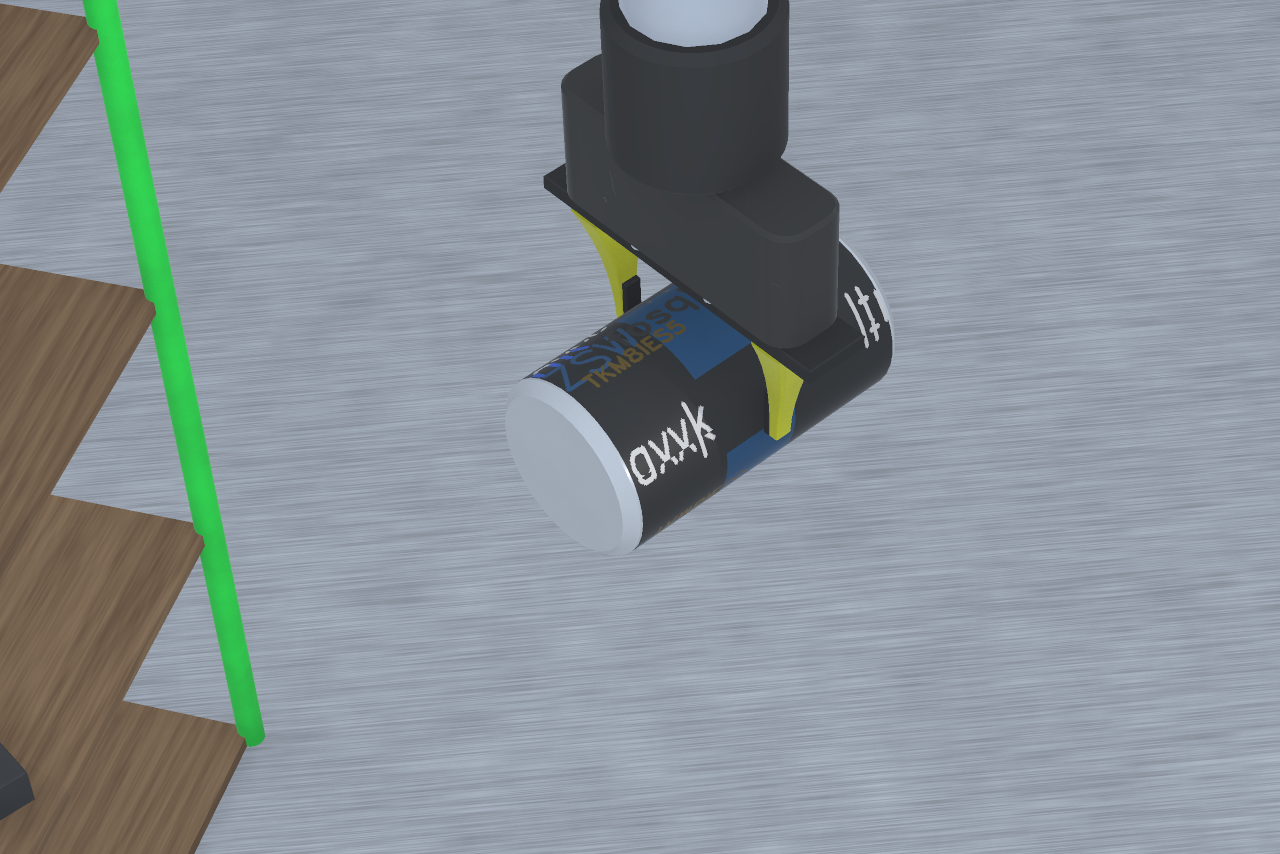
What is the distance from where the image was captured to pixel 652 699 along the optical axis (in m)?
2.056

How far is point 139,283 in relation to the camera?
7.761 feet

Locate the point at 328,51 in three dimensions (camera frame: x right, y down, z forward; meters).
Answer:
(-0.254, -0.307, 2.555)

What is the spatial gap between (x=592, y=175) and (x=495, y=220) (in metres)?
1.411

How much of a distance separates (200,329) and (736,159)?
143.8cm

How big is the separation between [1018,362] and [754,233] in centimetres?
135.1

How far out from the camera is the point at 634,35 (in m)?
0.911

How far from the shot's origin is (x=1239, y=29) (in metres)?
2.524

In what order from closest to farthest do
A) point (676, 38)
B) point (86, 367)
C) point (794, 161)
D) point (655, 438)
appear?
point (676, 38)
point (655, 438)
point (86, 367)
point (794, 161)

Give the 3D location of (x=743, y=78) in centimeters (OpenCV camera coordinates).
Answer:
(3.0, -10.2, 91.2)

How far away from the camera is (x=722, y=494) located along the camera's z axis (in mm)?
2184

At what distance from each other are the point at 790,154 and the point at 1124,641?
54.8cm

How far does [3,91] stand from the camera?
159.3 cm

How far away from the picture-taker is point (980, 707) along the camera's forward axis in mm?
2039

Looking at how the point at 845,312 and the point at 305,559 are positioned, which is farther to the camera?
the point at 305,559

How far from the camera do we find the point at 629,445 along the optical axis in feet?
3.230

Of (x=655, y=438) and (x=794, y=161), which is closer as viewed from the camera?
(x=655, y=438)
